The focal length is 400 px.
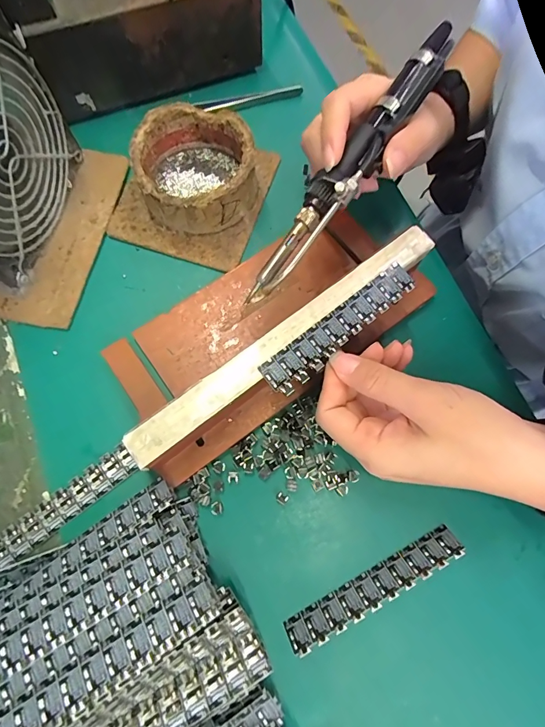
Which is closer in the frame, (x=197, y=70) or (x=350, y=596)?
(x=350, y=596)

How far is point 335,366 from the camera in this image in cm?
22.4

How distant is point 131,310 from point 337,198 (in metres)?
0.155

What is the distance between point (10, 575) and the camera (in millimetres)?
219

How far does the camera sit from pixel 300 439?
24.8cm

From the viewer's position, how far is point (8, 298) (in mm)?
273

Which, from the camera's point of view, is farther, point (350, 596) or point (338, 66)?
point (338, 66)

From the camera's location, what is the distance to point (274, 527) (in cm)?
23.8

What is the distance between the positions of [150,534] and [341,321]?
15.7cm

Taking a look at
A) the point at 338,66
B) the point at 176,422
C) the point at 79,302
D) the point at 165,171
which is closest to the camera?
the point at 176,422

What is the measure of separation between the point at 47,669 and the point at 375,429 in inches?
7.61

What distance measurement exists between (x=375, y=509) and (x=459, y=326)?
0.450 feet

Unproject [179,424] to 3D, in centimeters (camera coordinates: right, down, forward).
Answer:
(-5.0, 3.3, 21.6)

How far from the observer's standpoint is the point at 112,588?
0.200m

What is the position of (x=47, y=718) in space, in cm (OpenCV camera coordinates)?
(-10.0, 15.8, 18.1)

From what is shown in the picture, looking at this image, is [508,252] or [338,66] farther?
[338,66]

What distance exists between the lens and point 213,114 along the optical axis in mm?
278

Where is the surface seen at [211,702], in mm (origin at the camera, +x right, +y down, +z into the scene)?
(-29, 162, 193)

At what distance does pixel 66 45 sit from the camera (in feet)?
0.872

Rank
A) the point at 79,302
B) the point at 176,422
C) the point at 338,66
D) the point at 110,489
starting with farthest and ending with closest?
1. the point at 338,66
2. the point at 79,302
3. the point at 110,489
4. the point at 176,422

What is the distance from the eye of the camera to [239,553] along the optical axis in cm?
23.3

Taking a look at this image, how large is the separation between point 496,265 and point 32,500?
0.339m

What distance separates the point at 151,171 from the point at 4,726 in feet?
1.092
